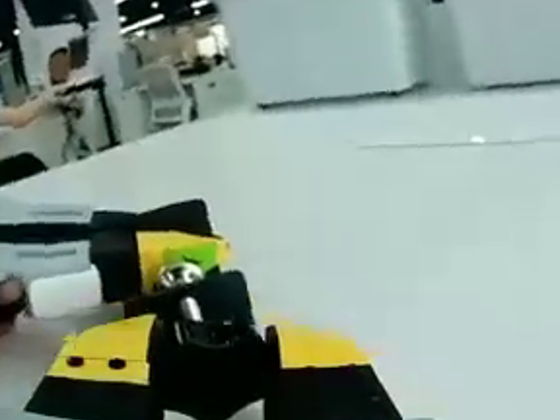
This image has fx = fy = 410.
Query: So is the point near x=205, y=374 further from the camera than 230mm, would you say?
Result: no
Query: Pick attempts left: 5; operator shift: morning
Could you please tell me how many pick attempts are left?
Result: 5 attempts
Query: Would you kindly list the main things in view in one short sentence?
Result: There is a white table, a black and yellow device with a shiny metal part, a white cylindrical piece, a chair and part of a person's arm.
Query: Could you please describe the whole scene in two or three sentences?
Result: A black and yellow device with a shiny metal part reaches over a broad white surface, with a small patch of green and a white cylindrical piece near it. In the blurry background there is a chair, part of a person's arm and some pale panels. The room looks like a brightly lit workspace.
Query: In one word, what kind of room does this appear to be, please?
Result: Office
Query: What distance is point x=265, y=28 from the camera at (mm)? Roughly is fine. Digits only.
Result: 746
Query: What's the camera depth reading for point x=174, y=181 (mm)? Roughly is fine. Digits only.
Result: 434
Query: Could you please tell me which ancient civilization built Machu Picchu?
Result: The Inca
